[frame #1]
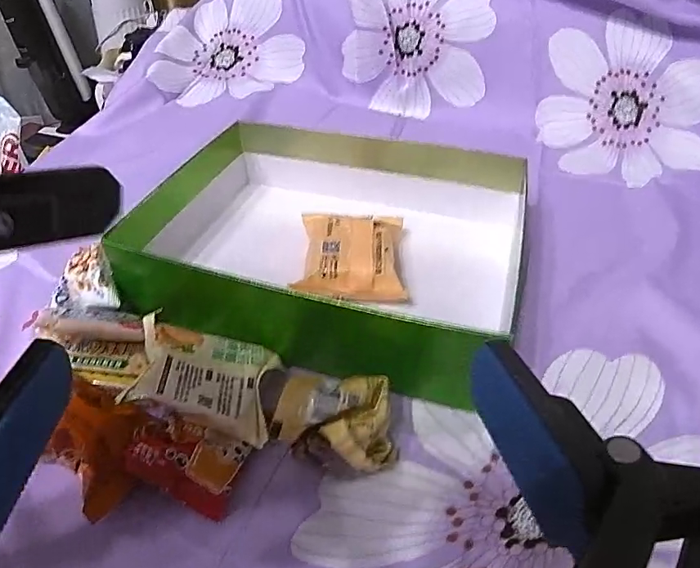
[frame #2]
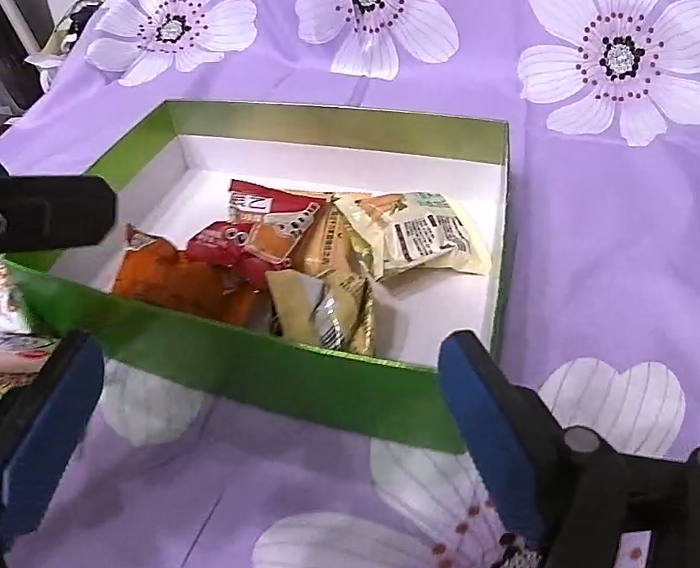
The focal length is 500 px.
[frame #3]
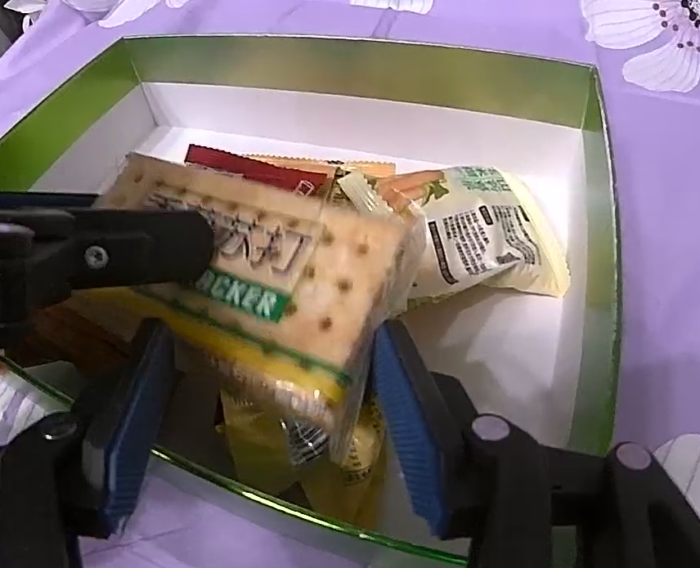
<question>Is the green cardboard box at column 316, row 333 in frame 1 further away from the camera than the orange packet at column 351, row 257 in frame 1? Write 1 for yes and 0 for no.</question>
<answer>0</answer>
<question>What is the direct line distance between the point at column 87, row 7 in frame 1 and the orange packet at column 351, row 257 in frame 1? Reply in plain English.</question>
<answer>The vector from the point at column 87, row 7 in frame 1 to the orange packet at column 351, row 257 in frame 1 has a length of 142.6 cm.</answer>
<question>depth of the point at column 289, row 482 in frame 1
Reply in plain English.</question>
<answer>The depth at the point at column 289, row 482 in frame 1 is 26.3 cm.</answer>
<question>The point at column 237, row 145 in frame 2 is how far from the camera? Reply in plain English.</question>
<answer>The image puts the point at column 237, row 145 in frame 2 at a depth of 38.2 cm.</answer>
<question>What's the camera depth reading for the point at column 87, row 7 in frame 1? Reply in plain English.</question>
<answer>The point at column 87, row 7 in frame 1 has a depth from the camera of 121.7 cm.</answer>
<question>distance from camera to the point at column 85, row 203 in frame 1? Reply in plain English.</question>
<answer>From where the picture was taken, the point at column 85, row 203 in frame 1 is about 11.1 cm away.</answer>
